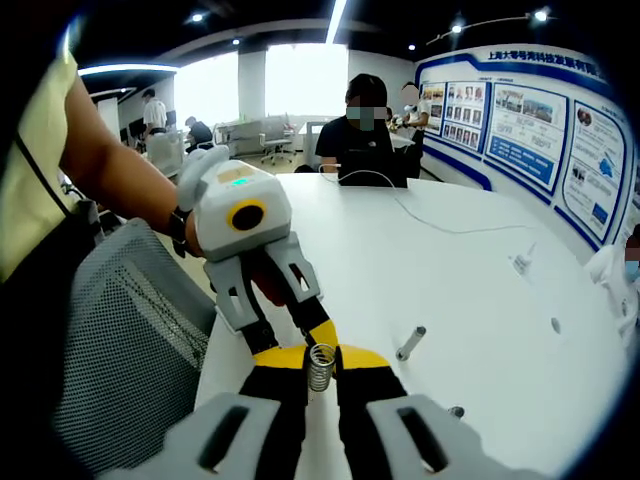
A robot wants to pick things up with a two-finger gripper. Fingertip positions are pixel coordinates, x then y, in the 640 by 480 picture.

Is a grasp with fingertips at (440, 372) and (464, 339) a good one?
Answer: No

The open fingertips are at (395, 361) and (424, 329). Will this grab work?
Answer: Yes

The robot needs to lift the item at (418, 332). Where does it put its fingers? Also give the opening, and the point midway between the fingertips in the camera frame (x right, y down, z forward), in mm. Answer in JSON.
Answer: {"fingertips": [[397, 343], [423, 344]], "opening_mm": 30, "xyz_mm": [93, 103, 194]}

